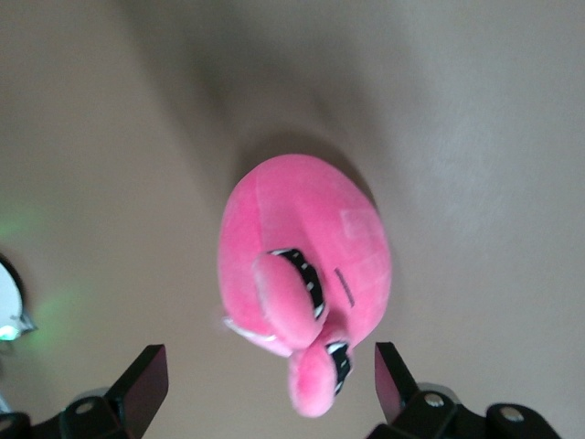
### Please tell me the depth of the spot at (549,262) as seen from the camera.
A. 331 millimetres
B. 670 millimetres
A.

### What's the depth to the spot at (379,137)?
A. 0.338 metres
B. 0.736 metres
A.

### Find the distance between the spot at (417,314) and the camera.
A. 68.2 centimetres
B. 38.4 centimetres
B.

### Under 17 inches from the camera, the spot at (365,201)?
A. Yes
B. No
A.

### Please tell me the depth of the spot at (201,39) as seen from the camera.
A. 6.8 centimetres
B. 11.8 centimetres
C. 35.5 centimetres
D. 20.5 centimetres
C.

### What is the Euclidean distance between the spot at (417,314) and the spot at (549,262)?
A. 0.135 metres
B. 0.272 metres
A.

